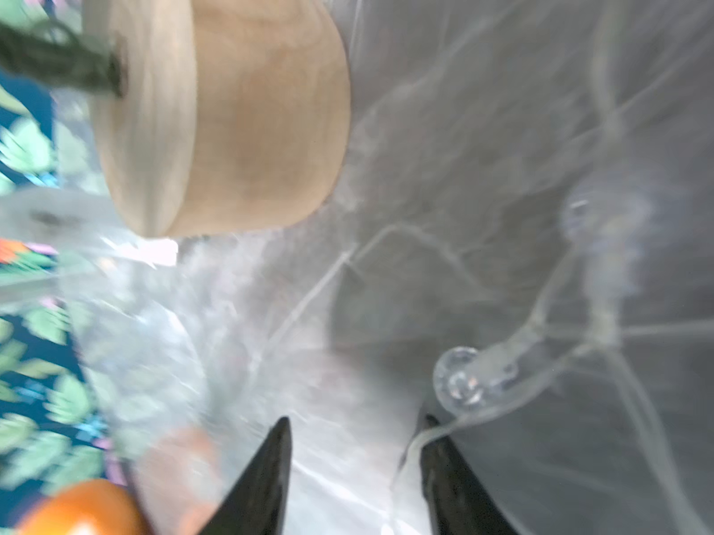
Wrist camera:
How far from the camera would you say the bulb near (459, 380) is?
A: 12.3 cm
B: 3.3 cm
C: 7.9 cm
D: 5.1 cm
C: 7.9 cm
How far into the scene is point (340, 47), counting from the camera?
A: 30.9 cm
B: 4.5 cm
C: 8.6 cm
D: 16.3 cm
C: 8.6 cm
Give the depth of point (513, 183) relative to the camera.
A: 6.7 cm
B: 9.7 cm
A: 6.7 cm
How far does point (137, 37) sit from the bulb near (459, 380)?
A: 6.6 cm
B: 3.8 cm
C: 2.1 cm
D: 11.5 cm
D: 11.5 cm
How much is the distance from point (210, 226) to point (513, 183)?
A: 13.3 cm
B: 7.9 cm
B: 7.9 cm
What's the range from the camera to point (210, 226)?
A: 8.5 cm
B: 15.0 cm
A: 8.5 cm
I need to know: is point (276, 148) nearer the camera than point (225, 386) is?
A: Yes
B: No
A: Yes
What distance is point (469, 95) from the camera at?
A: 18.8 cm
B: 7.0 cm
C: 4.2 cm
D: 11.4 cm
B: 7.0 cm
